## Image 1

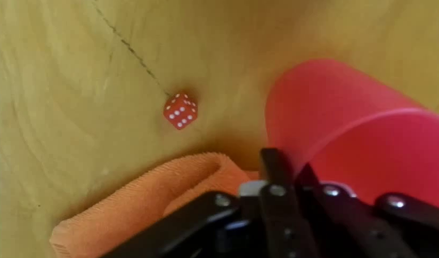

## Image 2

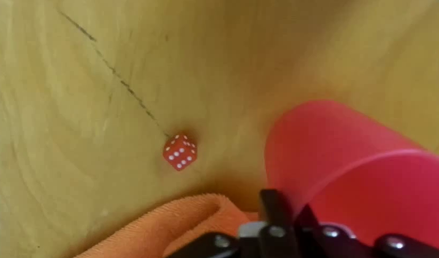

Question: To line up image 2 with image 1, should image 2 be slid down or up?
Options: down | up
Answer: up

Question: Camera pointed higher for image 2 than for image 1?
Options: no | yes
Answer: yes

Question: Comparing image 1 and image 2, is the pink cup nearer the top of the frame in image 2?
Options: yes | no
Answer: no

